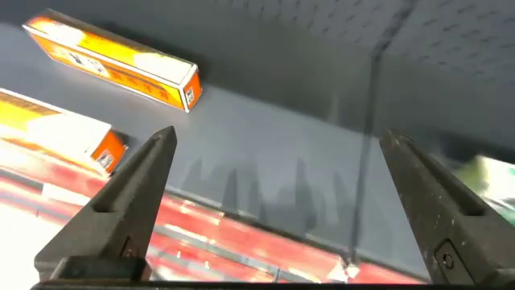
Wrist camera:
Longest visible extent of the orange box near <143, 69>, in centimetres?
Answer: ~20.1 centimetres.
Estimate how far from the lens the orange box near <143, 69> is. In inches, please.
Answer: ~10.8 inches.
